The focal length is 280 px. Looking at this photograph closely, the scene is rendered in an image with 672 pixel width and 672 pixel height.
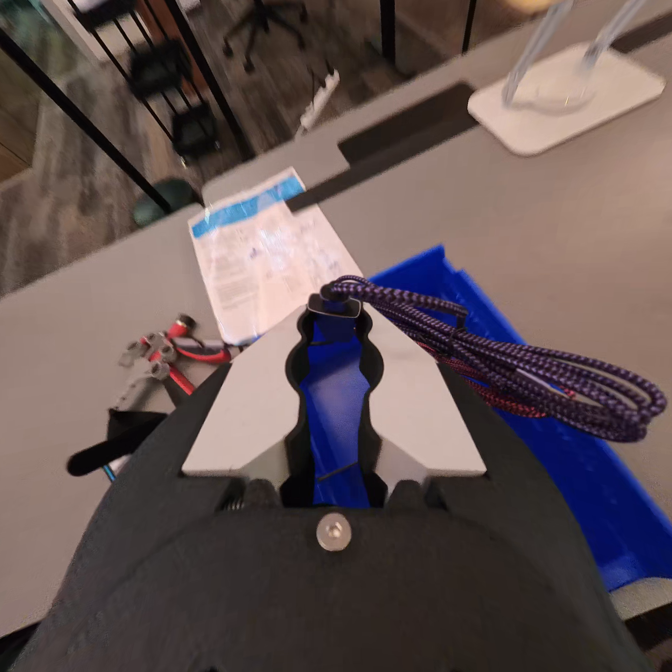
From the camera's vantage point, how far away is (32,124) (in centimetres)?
239.9

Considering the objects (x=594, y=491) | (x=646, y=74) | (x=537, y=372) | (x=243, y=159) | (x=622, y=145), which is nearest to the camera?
(x=537, y=372)

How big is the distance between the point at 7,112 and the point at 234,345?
11.450ft

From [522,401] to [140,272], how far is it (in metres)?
0.61

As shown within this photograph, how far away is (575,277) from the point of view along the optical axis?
33.9 cm

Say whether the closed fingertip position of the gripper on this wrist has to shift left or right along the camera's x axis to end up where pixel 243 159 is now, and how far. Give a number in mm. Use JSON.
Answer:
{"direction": "left", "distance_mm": 547}

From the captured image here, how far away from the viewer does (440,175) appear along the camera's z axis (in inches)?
17.35

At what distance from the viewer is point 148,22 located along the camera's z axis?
175.5cm

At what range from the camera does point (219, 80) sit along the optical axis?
2.09 m

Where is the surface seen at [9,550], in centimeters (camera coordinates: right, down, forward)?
(-44.4, 29.2, 38.4)

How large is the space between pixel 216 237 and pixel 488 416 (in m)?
0.51

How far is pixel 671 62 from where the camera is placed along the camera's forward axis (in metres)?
0.42

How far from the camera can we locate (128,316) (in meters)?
0.49

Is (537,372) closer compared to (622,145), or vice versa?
(537,372)

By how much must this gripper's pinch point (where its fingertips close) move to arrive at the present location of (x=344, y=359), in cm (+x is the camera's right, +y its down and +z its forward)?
(1.1, 4.6, 21.3)

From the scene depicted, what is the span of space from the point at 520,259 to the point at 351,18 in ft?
8.99

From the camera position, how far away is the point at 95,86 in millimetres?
2536

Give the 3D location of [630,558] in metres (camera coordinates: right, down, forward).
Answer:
(0.215, 0.162, 0.206)

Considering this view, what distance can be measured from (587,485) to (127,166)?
1911mm

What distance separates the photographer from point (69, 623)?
0.04 meters

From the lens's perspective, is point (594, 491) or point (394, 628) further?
point (594, 491)

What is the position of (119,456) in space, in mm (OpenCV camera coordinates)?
(-263, 147, 342)

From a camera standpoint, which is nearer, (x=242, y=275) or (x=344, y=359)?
(x=344, y=359)

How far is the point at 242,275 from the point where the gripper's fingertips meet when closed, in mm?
339

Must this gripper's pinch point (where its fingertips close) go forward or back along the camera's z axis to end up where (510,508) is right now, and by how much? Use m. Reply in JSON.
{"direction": "back", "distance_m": 0.096}

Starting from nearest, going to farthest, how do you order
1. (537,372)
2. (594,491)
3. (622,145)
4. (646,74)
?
1. (537,372)
2. (594,491)
3. (622,145)
4. (646,74)

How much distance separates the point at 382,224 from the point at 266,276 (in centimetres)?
19.5
